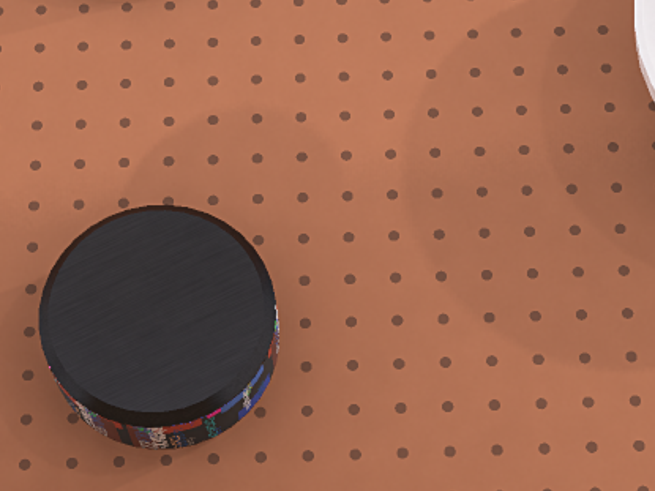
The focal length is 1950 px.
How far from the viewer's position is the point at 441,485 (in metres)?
0.702

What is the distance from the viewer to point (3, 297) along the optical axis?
0.735m

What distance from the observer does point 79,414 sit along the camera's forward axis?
705 mm

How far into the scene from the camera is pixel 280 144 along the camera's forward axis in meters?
0.757

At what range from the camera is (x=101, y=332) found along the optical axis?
691 millimetres

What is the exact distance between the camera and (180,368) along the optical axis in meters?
0.685

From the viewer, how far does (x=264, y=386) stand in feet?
2.327

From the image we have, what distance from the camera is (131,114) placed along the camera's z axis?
0.764 meters

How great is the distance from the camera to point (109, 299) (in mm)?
696
